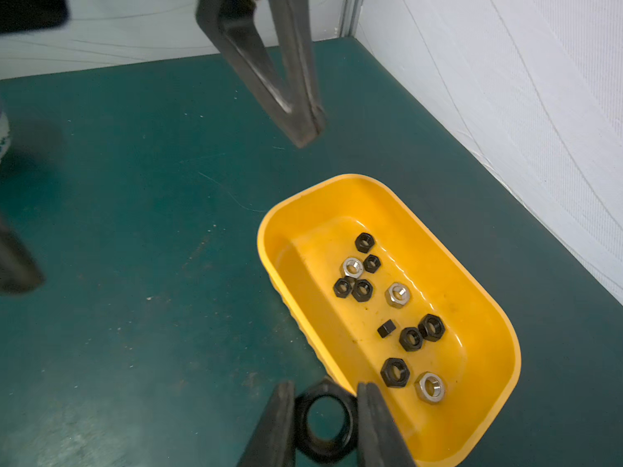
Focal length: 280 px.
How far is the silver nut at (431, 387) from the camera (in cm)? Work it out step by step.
Actual size ≈ 3.1 cm
Opposite edges: (415, 381), (444, 393)
Size in pixels = sqrt((444 - 415)^2 + (393 - 381)^2) = 31 px
Distance = focal length * actual size / size in pixels = 280 * 3.1 / 31 = 28.0 cm
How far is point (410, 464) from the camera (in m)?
0.062
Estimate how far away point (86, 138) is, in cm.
37.0
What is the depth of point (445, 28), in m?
0.479
